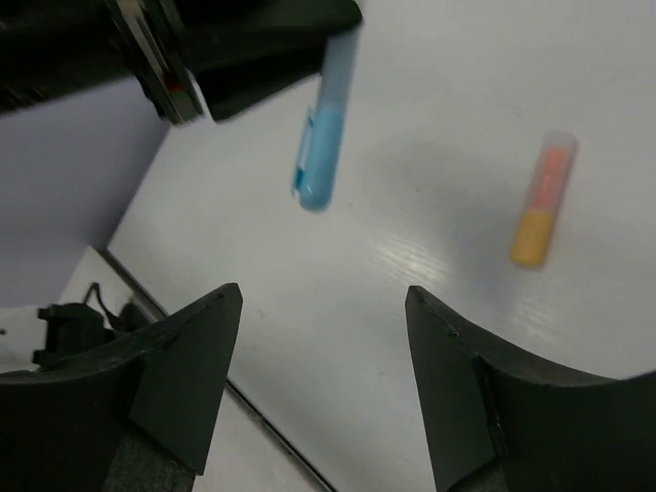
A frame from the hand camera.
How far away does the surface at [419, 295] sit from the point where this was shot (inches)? about 5.2 inches
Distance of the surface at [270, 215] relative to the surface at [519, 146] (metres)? about 0.291 metres
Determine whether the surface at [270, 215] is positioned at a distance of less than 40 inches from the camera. yes
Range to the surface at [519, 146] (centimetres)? about 35.9 centimetres
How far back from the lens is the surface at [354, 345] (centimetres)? about 38.8 centimetres
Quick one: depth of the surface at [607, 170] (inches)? about 12.4 inches
